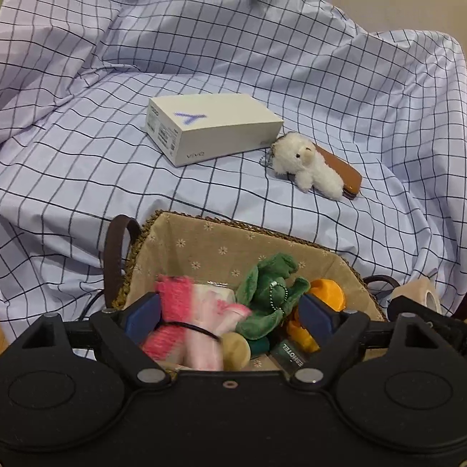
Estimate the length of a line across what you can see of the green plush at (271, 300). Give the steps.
Real size ≈ 5.5 cm
Edges: (244, 279), (288, 314)
Size in the image = √((288 − 244)² + (314 − 279)²) = 56 px
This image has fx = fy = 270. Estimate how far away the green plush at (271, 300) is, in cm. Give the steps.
Distance = focal length × real size ÷ size in the image = 270 × 5.5 ÷ 56 = 26.5 cm
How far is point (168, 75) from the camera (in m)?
0.473
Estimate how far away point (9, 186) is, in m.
0.232
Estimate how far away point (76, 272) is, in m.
0.276
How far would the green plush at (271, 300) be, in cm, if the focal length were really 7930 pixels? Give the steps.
Distance = focal length × real size ÷ size in the image = 7930 × 5.5 ÷ 56 = 778.8 cm
